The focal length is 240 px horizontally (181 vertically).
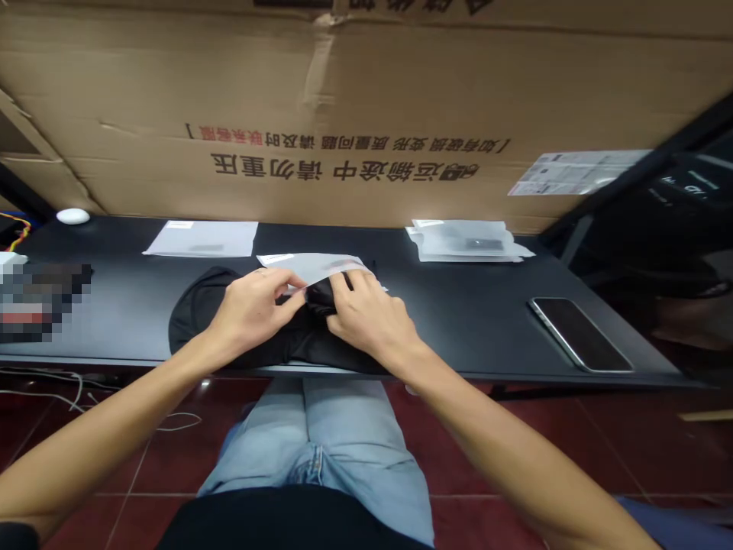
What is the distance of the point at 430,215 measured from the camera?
1.971 feet

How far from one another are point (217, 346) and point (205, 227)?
0.37m

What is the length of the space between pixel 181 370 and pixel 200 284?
0.20 meters

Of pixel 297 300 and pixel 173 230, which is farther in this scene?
pixel 173 230

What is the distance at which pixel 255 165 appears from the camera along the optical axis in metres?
0.37

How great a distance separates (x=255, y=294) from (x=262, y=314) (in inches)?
1.15

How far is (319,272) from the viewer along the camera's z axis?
0.33m

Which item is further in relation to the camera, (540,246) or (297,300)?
(540,246)

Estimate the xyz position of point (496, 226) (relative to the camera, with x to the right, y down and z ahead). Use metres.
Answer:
(0.269, -0.139, 0.612)

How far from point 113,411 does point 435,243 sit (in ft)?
1.83

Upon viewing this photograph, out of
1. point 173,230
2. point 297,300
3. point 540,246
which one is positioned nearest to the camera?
point 297,300

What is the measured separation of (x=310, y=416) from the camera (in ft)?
1.31

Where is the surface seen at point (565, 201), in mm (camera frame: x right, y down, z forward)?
(404, -206, 632)

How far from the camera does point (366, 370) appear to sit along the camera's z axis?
1.106 ft

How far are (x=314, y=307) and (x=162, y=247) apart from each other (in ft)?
1.12

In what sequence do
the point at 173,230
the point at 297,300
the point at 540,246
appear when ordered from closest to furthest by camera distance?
the point at 297,300
the point at 173,230
the point at 540,246

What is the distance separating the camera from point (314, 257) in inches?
14.76

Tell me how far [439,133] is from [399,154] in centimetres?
6.3

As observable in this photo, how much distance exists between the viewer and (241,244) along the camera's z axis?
1.430ft

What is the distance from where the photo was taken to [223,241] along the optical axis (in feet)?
1.42

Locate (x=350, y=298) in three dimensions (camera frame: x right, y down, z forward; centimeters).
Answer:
(-2.1, 3.8, 29.9)

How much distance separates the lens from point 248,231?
1.532 feet
